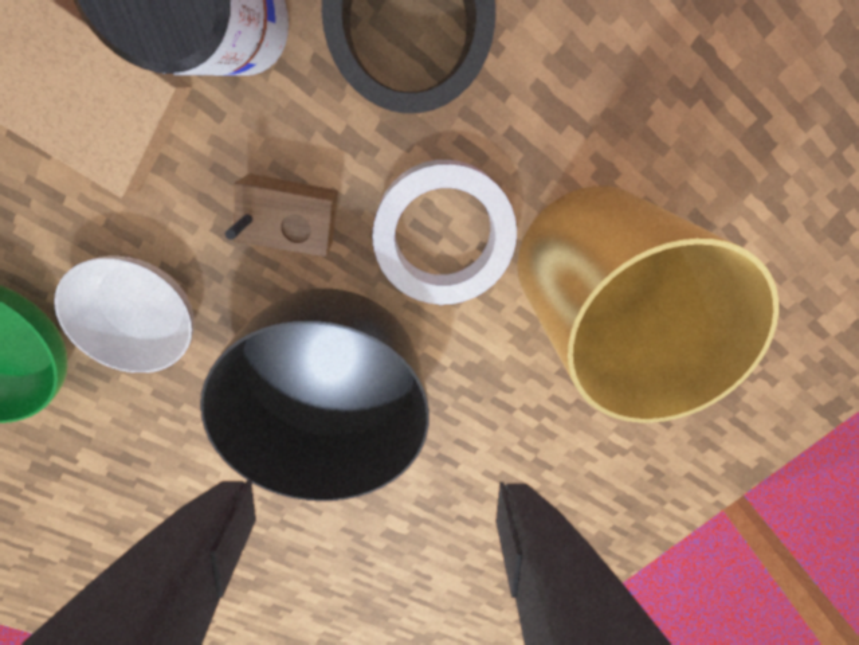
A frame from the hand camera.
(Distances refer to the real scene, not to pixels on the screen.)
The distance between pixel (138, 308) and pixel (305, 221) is 166mm.
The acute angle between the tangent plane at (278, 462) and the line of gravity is 5°.
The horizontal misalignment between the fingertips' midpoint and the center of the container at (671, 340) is 161mm.
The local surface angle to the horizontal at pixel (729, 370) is 90°.
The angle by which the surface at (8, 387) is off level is 40°.
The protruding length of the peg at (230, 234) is 37mm.
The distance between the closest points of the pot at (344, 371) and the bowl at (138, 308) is 29mm.
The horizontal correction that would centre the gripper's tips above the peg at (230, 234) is 103mm.
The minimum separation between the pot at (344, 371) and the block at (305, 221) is 33mm.
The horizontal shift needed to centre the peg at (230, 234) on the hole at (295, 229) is 33mm.
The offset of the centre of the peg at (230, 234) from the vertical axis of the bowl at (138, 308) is 130mm.
